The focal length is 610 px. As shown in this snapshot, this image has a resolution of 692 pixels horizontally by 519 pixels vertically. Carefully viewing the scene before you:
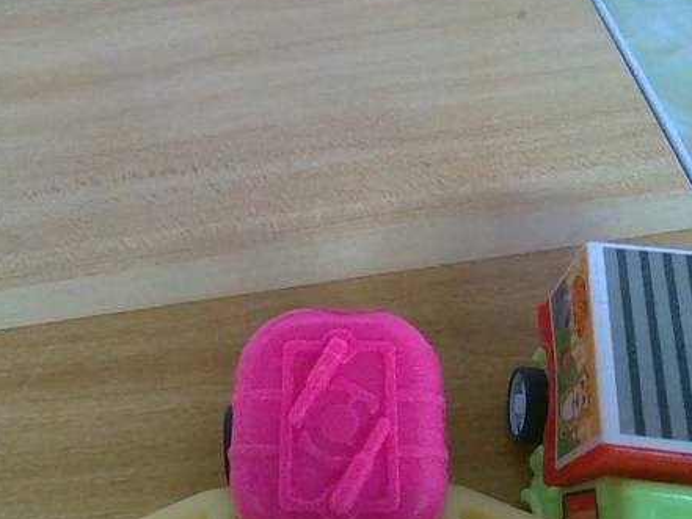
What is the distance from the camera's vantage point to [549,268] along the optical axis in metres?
0.125

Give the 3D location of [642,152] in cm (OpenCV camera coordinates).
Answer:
(6.7, -2.4, 14.0)

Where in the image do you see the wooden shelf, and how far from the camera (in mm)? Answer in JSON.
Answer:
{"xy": [211, 137], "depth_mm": 144}

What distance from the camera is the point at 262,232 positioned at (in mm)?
130

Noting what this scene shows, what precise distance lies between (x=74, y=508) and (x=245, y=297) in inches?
1.93

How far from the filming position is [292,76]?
0.153 metres

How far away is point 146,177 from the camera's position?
0.138 meters

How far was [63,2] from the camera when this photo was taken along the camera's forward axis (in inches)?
6.64

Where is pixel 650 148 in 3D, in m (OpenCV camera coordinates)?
(0.068, -0.025, 0.140)

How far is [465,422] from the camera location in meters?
0.110

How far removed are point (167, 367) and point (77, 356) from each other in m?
0.018

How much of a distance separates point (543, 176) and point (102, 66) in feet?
0.368

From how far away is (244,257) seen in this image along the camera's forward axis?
0.127 meters

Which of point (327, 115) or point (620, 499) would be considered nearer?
point (620, 499)

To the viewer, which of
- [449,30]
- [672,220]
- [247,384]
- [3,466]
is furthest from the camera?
[449,30]

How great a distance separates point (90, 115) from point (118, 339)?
0.201 ft

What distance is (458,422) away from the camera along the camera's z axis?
0.110 metres
